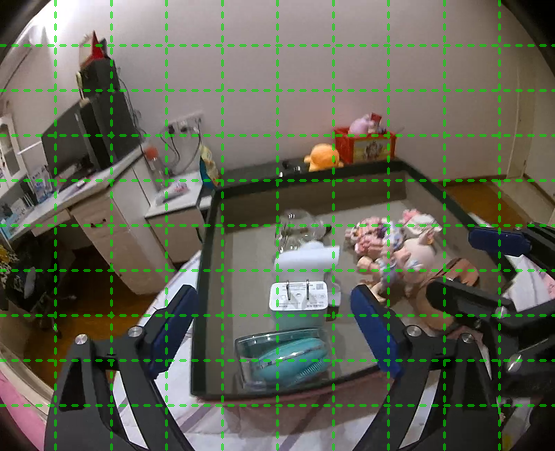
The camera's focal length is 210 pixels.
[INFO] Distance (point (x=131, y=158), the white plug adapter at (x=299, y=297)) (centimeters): 108.4
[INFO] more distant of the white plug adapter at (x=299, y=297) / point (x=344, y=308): point (x=344, y=308)
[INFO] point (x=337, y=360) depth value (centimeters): 13.6
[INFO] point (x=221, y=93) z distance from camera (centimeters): 94.7
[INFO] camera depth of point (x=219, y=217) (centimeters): 25.4
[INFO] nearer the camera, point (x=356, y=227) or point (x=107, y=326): point (x=356, y=227)
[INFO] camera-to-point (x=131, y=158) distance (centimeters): 85.3
